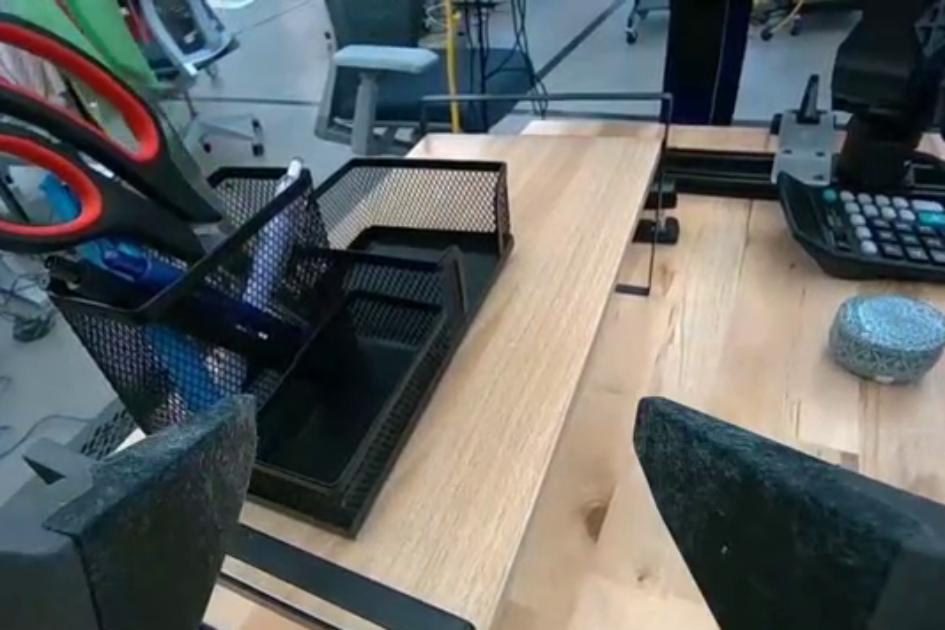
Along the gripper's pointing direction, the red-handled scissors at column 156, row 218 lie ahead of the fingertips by 11.0 cm.
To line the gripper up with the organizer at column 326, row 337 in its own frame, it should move 4.6 cm to the left and 4.5 cm down.
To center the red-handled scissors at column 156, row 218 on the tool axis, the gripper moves 9.8 cm to the left and 2.1 cm up.
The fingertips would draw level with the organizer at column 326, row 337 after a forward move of 16.1 cm.
